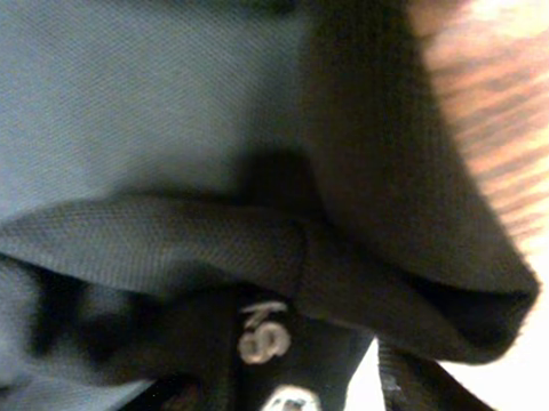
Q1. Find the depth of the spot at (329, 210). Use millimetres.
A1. 85mm

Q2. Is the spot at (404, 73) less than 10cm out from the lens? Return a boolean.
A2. True

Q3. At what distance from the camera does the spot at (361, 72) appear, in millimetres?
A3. 70mm

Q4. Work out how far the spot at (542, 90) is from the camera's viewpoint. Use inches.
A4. 2.7in

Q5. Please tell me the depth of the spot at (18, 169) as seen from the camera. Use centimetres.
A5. 10.3cm

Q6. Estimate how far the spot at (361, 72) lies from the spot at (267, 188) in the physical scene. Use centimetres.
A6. 3.5cm

